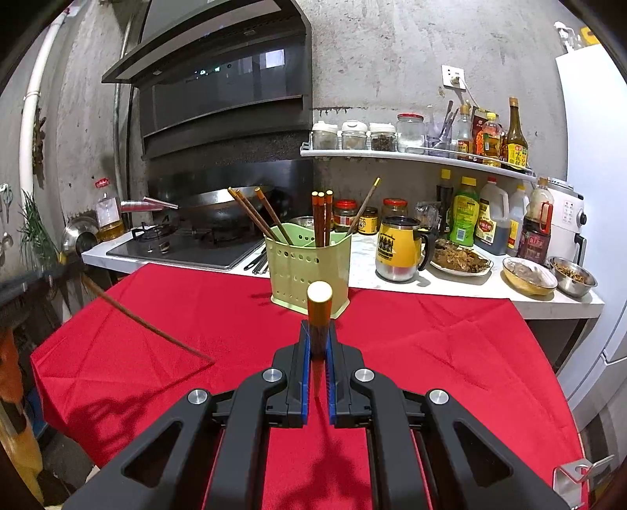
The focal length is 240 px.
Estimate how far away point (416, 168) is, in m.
0.745
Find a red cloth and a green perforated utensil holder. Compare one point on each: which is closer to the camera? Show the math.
Red cloth: pixel (136, 367), depth ≈ 27.9 cm
Green perforated utensil holder: pixel (301, 264), depth ≈ 38.7 cm
Compare the depths: 27.9 < 38.7
Answer: red cloth
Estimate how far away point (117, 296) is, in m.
0.457
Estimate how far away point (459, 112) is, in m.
0.557
